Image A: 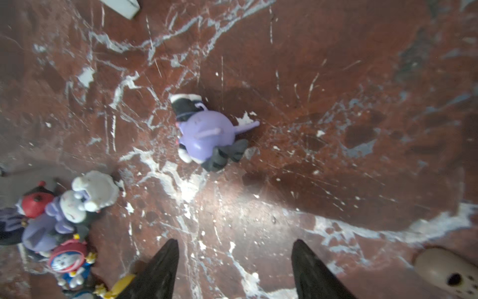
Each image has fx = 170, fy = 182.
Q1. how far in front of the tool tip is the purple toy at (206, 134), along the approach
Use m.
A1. 0.028m

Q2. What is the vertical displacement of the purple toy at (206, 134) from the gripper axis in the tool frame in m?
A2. up by 0.052m

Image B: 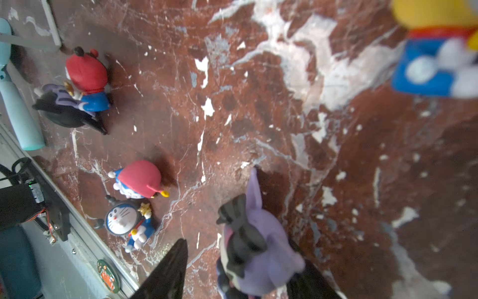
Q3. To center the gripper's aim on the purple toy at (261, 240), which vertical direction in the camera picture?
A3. up

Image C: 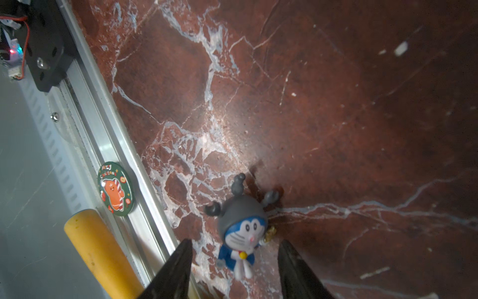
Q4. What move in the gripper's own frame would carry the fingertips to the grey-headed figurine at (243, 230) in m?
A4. right by 0.006m, up by 0.014m, back by 0.002m

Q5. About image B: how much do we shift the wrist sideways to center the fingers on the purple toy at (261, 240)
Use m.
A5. right by 0.012m

